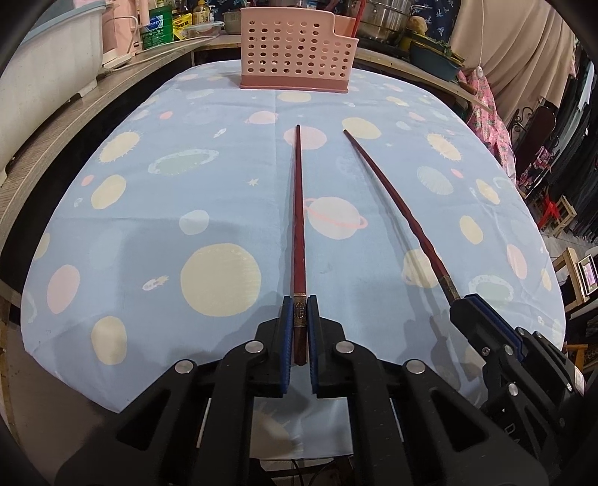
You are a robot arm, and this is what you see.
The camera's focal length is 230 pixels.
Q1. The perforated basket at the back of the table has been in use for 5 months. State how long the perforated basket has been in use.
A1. The perforated basket has been in use for 5 months.

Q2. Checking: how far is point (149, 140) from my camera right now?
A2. Approximately 0.21 m

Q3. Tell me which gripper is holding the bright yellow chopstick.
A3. Neither gripper holds a bright yellow chopstick; the sticks they hold are dark reddish-brown.

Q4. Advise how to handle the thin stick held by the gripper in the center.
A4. Grip the thick end gently but firmly.

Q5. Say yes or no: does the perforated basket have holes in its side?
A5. Yes, it does.

